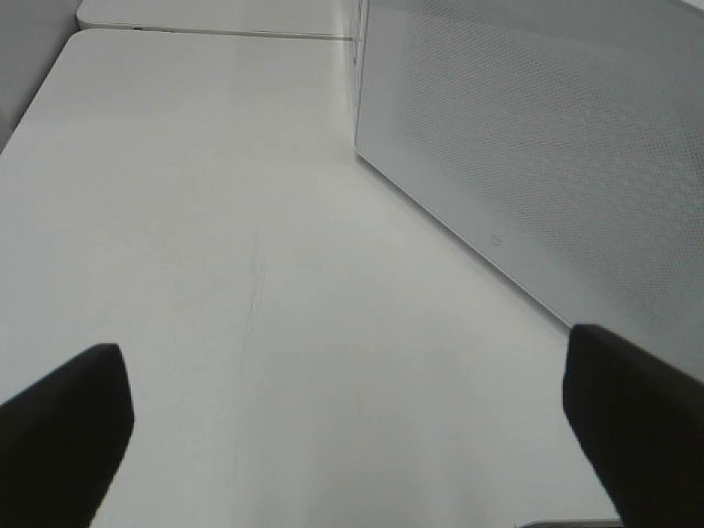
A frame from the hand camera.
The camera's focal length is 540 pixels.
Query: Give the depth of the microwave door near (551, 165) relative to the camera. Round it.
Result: 0.36m
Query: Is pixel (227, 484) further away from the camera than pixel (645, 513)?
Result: Yes
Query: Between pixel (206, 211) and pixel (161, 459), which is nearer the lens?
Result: Pixel (161, 459)
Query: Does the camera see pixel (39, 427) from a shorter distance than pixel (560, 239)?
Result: Yes
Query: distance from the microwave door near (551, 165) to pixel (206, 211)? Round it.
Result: 0.29m
